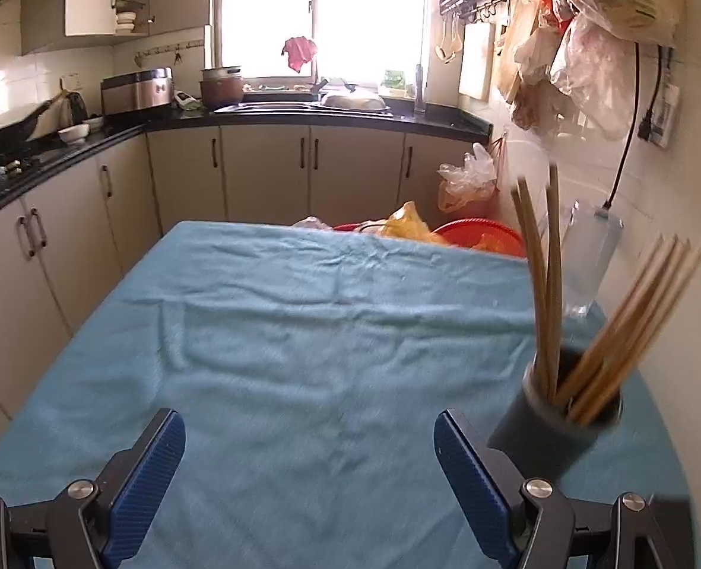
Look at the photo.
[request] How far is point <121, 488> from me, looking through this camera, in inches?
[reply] 2.4 inches.
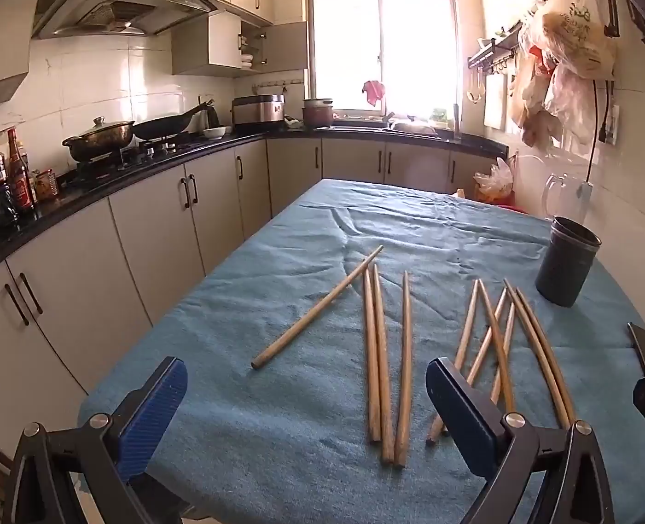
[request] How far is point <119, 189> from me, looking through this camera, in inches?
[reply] 27.9 inches.
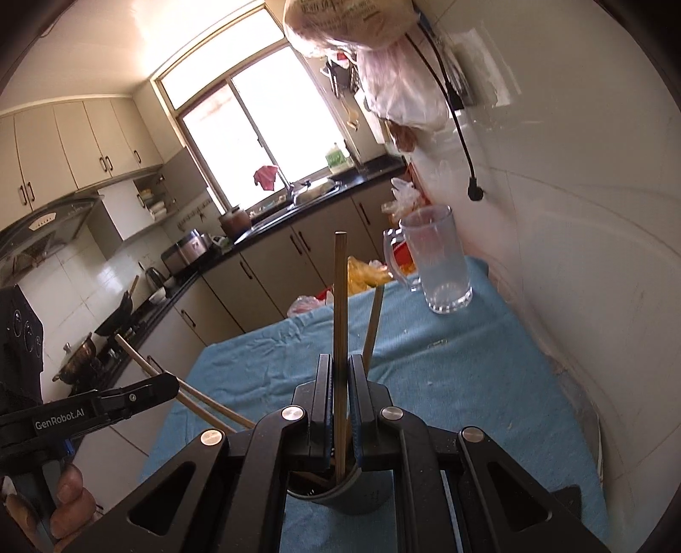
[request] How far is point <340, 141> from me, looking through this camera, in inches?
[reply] 65.6 inches.
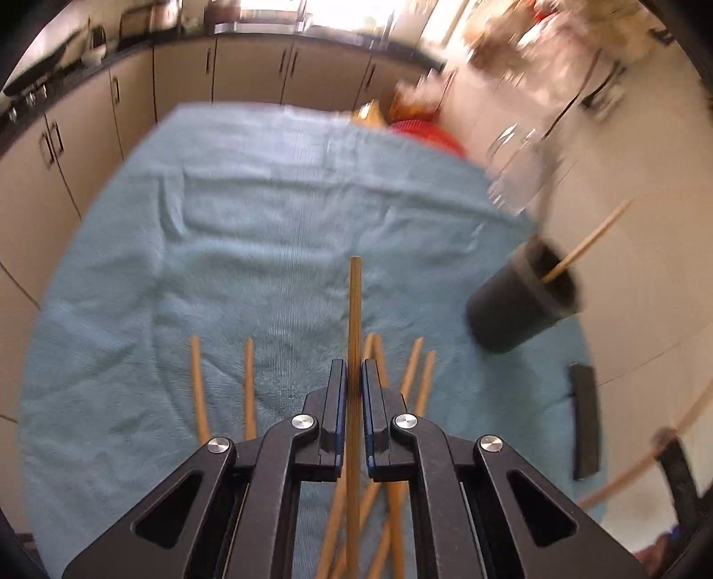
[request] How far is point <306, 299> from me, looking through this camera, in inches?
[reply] 8.7 inches.
